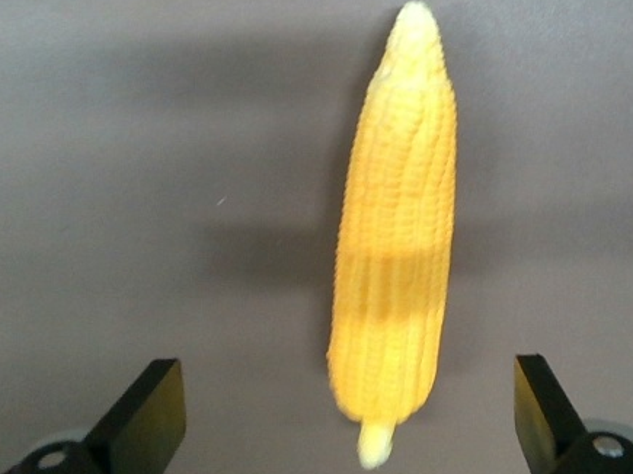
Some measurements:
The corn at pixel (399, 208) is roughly 0.046 metres across.
